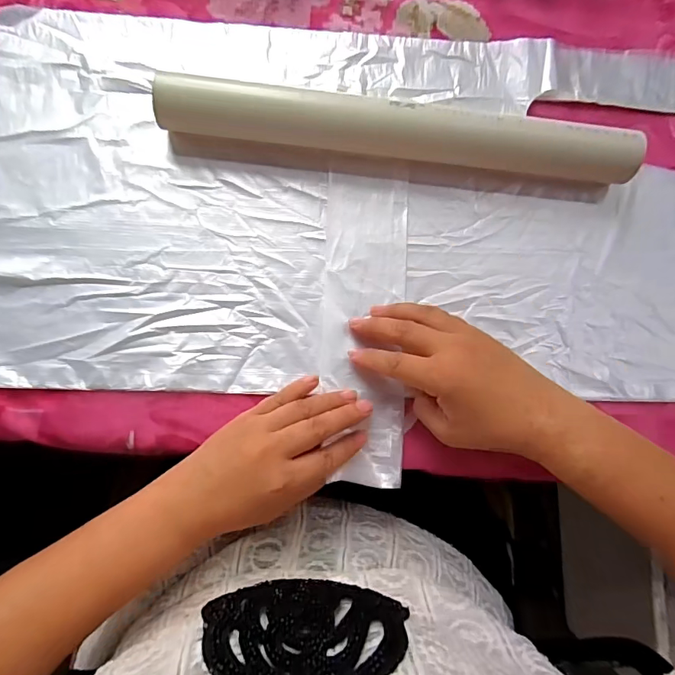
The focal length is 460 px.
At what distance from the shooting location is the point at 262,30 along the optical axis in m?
0.366

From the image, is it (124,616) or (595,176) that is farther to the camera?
(595,176)

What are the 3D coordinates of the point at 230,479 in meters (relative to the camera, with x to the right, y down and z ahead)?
(-0.066, 0.089, 0.285)

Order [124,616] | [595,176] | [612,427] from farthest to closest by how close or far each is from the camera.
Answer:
[595,176], [124,616], [612,427]

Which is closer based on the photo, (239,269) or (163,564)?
(163,564)

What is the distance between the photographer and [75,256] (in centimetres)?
33.6

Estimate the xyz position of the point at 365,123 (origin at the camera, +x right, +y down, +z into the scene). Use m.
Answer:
(0.020, -0.157, 0.334)

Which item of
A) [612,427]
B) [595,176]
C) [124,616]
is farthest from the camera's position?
[595,176]

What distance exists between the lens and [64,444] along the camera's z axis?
330 mm

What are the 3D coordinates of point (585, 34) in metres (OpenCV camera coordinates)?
(0.208, -0.254, 0.382)

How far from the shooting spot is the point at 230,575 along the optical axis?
0.316m

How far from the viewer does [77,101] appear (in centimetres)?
34.7

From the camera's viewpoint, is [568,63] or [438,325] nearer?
[438,325]

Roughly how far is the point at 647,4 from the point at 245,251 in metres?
0.399

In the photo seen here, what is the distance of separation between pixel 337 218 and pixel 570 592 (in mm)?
928

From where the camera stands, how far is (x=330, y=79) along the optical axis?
0.365 meters

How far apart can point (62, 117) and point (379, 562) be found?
0.405m

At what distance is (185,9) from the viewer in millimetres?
361

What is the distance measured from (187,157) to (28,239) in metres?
0.130

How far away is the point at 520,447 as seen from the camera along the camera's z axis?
283 millimetres

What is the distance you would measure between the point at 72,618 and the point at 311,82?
0.397 m

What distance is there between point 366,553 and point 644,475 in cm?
18.4

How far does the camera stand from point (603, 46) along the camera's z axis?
382 millimetres
